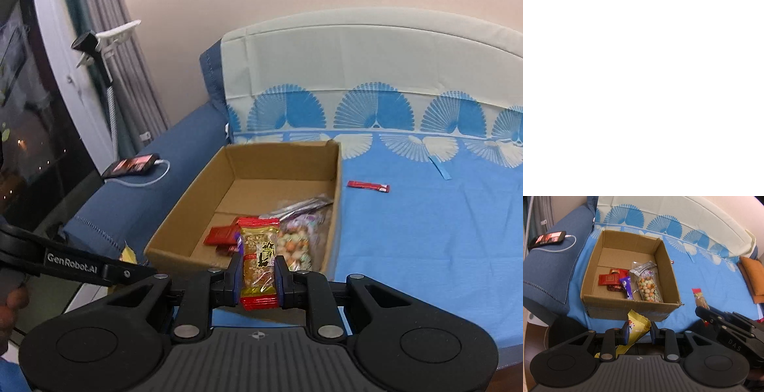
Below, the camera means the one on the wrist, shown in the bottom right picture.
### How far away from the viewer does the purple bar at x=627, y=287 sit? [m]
0.367 metres

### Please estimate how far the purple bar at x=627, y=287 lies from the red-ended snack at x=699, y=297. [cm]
24.4 centimetres

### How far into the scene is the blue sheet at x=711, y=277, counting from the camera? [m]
0.633 metres

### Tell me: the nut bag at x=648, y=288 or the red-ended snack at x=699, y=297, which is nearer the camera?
the red-ended snack

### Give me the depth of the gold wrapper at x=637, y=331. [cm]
13.3 centimetres

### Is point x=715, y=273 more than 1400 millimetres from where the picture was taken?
no

